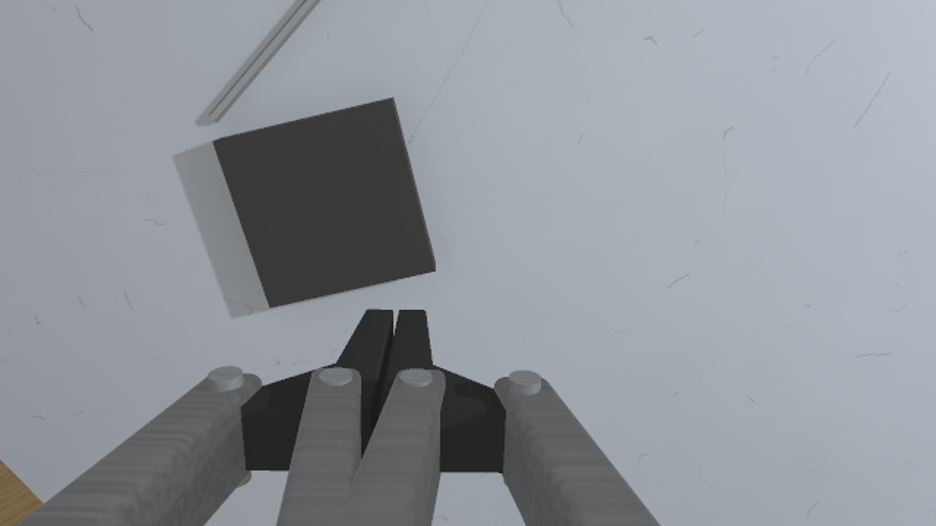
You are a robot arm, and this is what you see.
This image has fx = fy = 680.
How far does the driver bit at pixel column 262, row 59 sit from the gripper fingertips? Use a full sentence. The gap between the jaw tips and the driver bit at pixel column 262, row 59 is about 10.9 cm.
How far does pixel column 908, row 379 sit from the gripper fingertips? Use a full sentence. The gap between the jaw tips and pixel column 908, row 379 is about 20.2 cm.
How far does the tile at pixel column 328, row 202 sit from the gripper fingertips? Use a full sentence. The gap between the jaw tips and the tile at pixel column 328, row 202 is about 8.8 cm.
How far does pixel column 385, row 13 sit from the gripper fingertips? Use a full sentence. The gap between the jaw tips and pixel column 385, row 13 is about 11.0 cm.
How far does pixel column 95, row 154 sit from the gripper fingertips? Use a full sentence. The gap between the jaw tips and pixel column 95, row 154 is about 13.5 cm.
